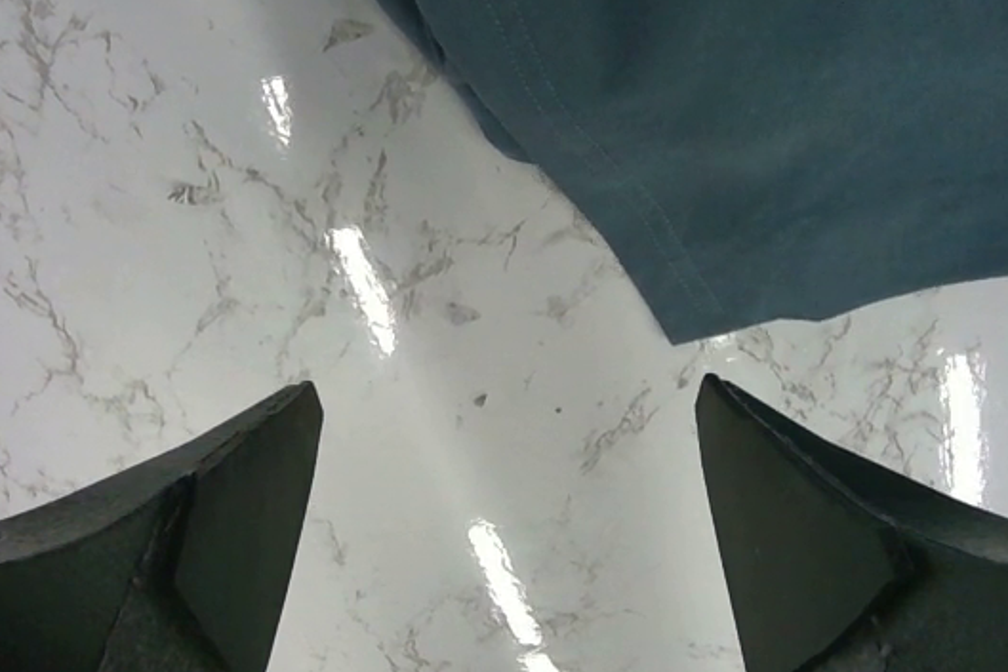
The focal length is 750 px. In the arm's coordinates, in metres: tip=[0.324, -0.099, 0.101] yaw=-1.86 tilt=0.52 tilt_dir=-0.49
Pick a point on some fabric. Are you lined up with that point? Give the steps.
Fabric: pixel (808, 75)
Spot straight below the gripper: (473, 258)
Offset right in the picture ≈ 0.086 m
Offset up in the picture ≈ 0.057 m
Picture right, in the arm's axes = (cos(yaw), sin(yaw)) = (cos(-1.86), sin(-1.86)) = (-0.285, -0.958)
Picture up, in the arm's axes = (-sin(yaw), cos(yaw)) = (0.958, -0.285)
Move = offset right × picture right + offset up × picture up = 0.086 × (-0.285, -0.958) + 0.057 × (0.958, -0.285) = (0.030, -0.099) m
Goal = tip + move = (0.324, -0.099) + (0.030, -0.099) = (0.354, -0.198) m
Length of the move = √(0.030² + (-0.099)²) = 0.103 m
Lined up (within 0.02 m)? 0.103 ≥ 0.02, so no
